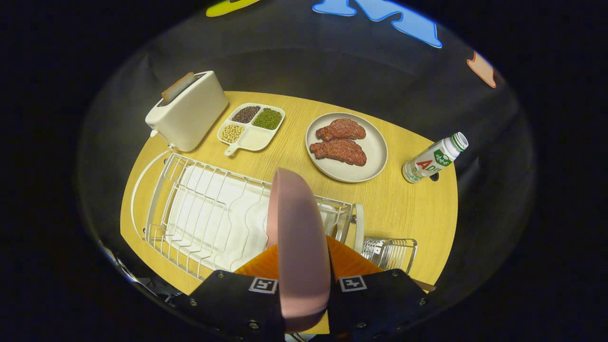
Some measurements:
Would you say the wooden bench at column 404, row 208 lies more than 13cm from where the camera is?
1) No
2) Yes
2) Yes
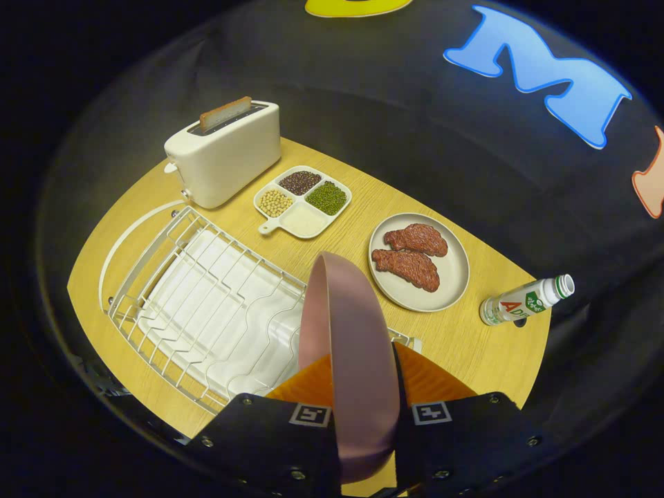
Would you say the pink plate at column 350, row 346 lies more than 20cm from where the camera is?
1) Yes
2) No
2) No
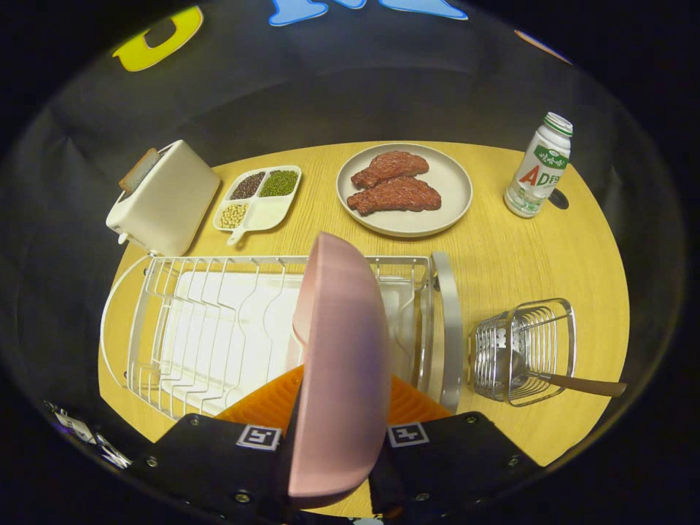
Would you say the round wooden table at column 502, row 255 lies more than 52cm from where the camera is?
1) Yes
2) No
2) No
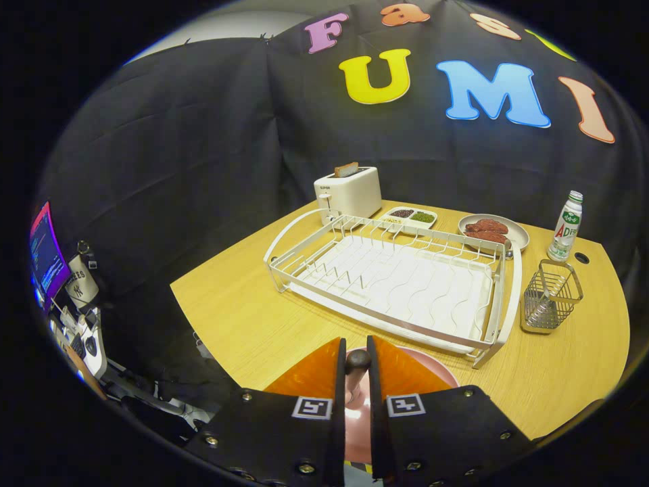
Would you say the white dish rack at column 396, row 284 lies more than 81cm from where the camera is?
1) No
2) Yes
1) No
